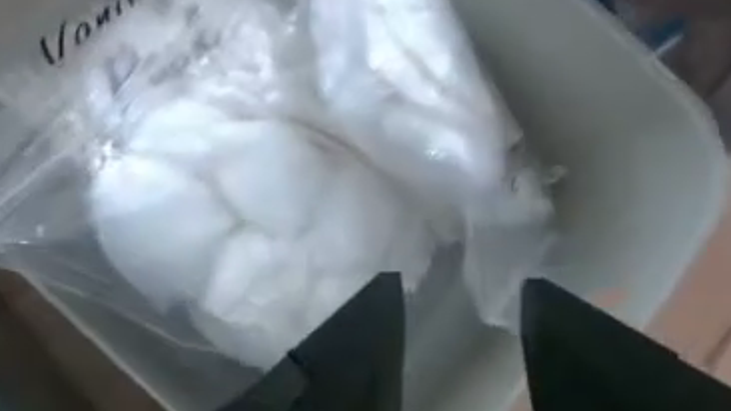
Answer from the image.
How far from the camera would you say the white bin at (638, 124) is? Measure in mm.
About 164mm from the camera.

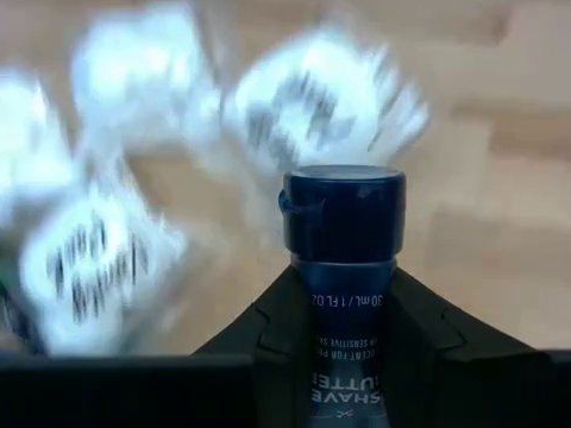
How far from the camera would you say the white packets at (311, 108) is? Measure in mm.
About 179mm from the camera.

